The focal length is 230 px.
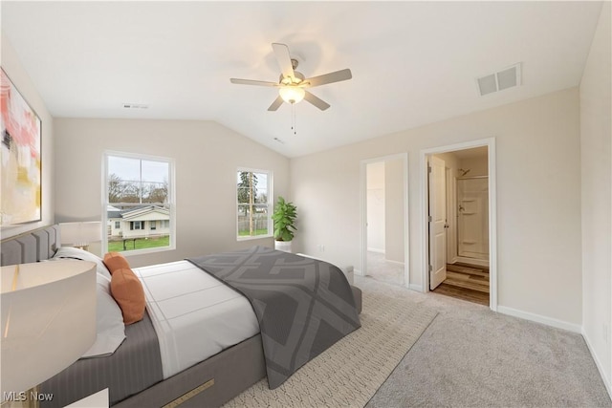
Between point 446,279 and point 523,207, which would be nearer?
point 523,207

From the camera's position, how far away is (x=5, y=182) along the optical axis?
150cm

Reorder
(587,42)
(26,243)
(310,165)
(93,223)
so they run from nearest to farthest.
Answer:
(26,243)
(587,42)
(93,223)
(310,165)

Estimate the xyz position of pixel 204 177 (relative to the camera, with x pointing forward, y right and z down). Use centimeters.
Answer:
(427, -186, -49)

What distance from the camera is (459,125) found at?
3.14m

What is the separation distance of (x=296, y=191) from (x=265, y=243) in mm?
1396

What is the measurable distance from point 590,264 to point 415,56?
8.22 ft

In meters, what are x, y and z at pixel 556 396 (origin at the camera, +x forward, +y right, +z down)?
(1.62, 1.73, 1.33)

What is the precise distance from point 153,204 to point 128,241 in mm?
654

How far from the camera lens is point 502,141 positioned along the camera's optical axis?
2820 mm

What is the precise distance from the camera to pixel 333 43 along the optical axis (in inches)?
84.0

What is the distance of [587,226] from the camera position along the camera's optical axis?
7.16 ft

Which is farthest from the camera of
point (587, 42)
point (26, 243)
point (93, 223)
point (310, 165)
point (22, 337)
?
point (310, 165)

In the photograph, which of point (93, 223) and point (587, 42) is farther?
point (93, 223)

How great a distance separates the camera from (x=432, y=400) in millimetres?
1589

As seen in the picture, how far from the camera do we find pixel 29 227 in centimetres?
203

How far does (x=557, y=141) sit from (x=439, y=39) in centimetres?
175

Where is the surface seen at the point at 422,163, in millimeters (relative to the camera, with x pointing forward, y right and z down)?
(3469, 1724, -596)

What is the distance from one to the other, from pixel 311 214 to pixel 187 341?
12.8 feet

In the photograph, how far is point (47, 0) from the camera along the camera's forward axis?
4.85 feet

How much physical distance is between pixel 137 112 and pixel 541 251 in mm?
5389

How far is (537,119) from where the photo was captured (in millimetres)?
2596

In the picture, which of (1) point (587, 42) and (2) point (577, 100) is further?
(2) point (577, 100)
